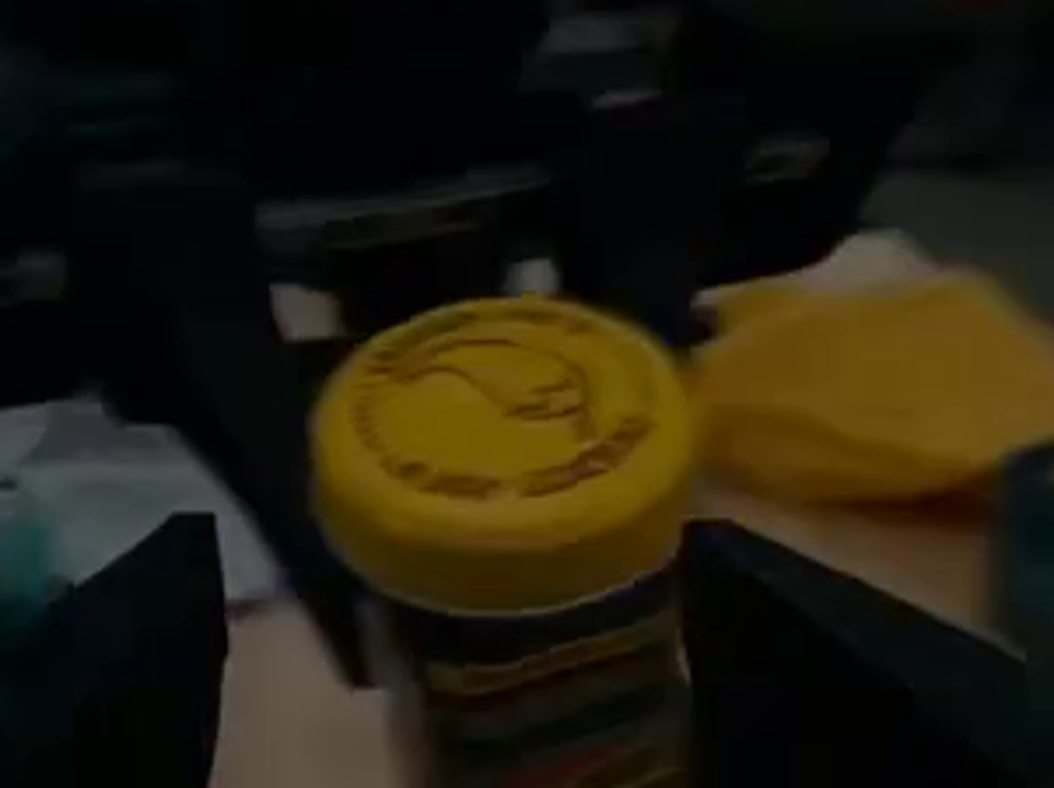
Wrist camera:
### Exceeds 0.02 metres in width: the yellow lid @ <505, 453>?
yes

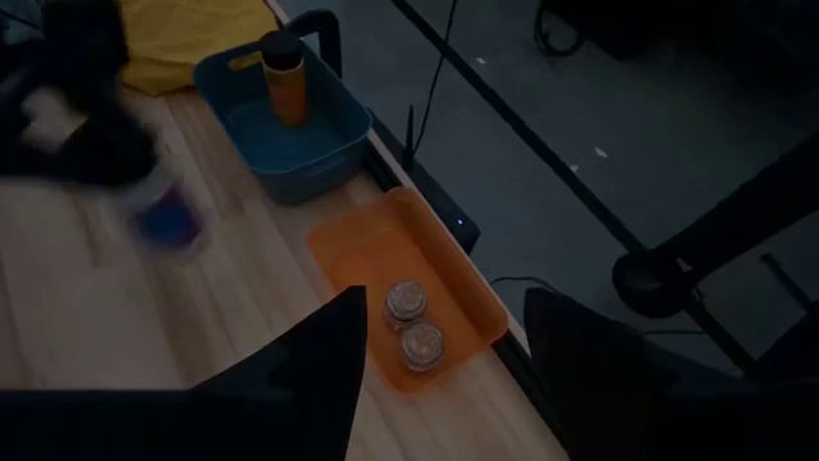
### Exceeds 0.09 metres in width: the lid @ <279, 44>?
no

